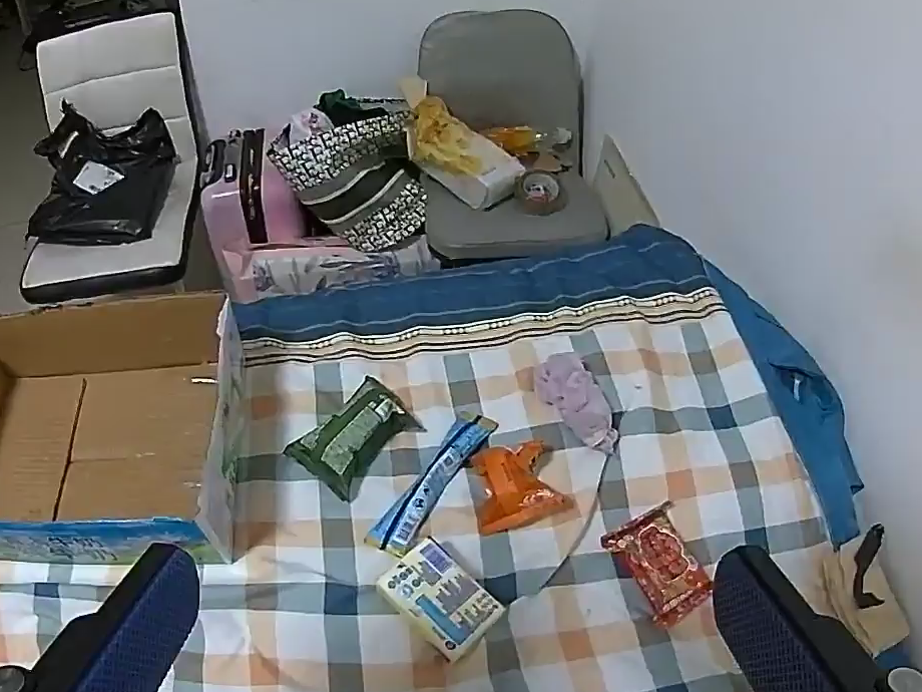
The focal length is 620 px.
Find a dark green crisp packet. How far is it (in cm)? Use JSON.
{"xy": [351, 439], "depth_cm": 58.4}
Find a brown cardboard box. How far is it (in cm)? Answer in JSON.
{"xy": [84, 430], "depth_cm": 60.2}
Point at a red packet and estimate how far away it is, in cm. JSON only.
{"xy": [651, 552], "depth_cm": 55.7}
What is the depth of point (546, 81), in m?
1.39
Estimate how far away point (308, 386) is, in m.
0.66
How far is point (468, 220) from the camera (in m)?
1.33
